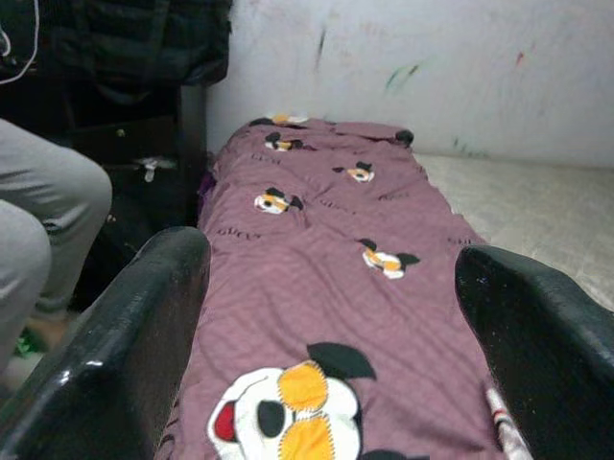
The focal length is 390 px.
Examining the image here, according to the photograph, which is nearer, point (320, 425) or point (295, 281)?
point (320, 425)

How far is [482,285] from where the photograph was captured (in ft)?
0.296

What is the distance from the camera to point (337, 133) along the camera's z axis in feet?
4.231

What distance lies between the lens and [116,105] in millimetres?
931

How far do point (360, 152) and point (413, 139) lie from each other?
233 mm

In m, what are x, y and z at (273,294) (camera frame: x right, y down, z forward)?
(-0.056, 0.100, 0.616)

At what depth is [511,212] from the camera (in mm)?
1085

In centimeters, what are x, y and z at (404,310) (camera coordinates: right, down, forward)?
(15.0, 12.6, 61.5)

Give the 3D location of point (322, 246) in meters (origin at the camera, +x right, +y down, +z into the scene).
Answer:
(0.026, 0.031, 0.755)

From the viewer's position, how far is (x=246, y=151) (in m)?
1.123

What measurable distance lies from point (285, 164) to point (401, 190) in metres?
0.322

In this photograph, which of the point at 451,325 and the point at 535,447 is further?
the point at 451,325

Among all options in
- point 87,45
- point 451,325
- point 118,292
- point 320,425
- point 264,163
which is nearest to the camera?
point 118,292

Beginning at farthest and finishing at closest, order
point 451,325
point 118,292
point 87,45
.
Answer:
point 87,45, point 451,325, point 118,292

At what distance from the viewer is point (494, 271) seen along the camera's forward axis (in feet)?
0.280

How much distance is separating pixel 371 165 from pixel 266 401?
0.839 meters

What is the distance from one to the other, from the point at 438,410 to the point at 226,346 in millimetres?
274

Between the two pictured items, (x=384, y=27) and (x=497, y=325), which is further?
(x=384, y=27)

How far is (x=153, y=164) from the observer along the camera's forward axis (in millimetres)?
1024

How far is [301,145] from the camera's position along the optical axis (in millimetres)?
1209

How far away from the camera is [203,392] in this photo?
17.88 inches

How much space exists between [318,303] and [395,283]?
155mm

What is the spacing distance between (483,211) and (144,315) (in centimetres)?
111.7
